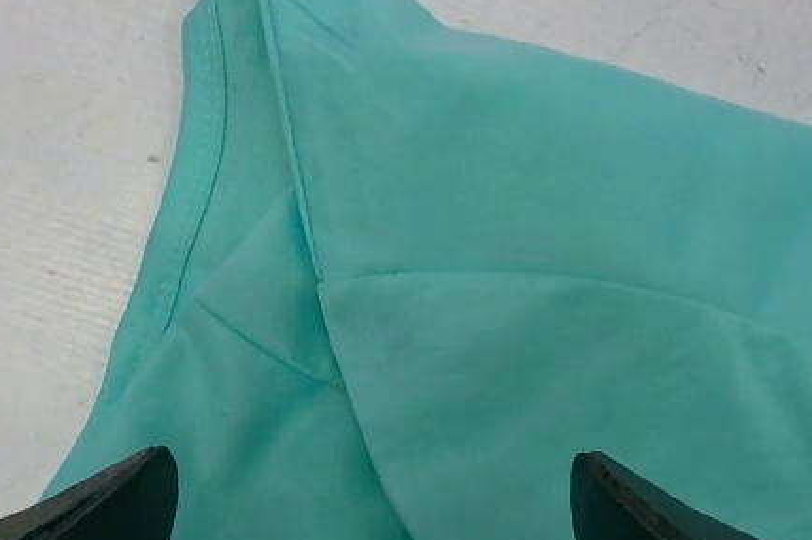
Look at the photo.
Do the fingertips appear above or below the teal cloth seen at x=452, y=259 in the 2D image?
Below.

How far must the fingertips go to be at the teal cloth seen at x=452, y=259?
About 0.102 metres.

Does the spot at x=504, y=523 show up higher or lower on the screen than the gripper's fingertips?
Lower.

